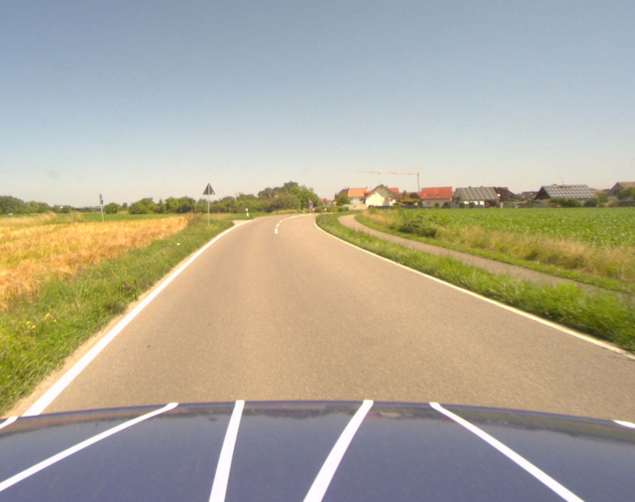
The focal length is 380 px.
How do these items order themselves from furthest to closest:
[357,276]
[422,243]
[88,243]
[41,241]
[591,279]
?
1. [422,243]
2. [41,241]
3. [88,243]
4. [591,279]
5. [357,276]

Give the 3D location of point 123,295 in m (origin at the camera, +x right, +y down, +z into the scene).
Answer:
(-3.09, 0.72, 5.59)

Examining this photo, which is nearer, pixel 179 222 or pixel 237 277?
pixel 237 277

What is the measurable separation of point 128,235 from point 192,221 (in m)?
8.43

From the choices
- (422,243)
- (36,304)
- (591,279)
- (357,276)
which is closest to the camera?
(36,304)

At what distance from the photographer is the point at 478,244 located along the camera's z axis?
16.5 metres

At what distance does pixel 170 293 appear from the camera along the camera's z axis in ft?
22.8

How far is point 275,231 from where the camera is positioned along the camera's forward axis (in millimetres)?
22723

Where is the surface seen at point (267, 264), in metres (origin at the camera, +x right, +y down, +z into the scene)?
(-1.51, 0.37, 10.70)

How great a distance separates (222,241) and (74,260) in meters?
8.02

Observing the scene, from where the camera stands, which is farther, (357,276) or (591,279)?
(591,279)

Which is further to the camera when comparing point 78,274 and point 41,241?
point 41,241

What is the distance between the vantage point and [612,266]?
1138 cm

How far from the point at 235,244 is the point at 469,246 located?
31.7 ft

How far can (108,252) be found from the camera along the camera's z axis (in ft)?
32.3

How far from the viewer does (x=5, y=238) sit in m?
13.4

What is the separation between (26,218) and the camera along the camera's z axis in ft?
81.0

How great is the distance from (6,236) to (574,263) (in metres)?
20.3

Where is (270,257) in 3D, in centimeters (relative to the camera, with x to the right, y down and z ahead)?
(-157, 20, 1196)

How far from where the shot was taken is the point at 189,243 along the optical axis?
13.3 metres

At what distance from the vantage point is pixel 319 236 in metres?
20.5

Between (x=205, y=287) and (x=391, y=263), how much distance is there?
238 inches

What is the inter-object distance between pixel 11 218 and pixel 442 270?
3156cm
